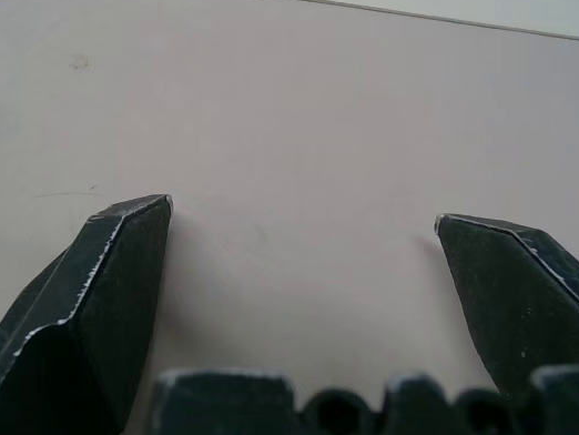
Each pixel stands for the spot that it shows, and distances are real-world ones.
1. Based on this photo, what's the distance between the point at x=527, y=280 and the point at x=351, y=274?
Around 4.3 cm.
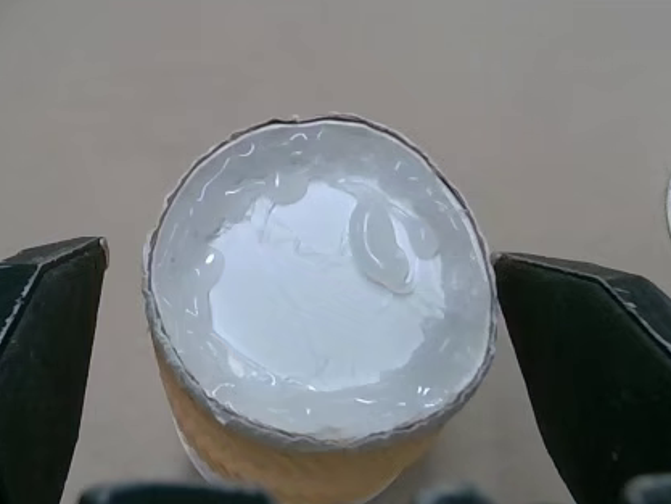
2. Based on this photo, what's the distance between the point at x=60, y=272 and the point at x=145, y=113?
Around 12.7 cm.
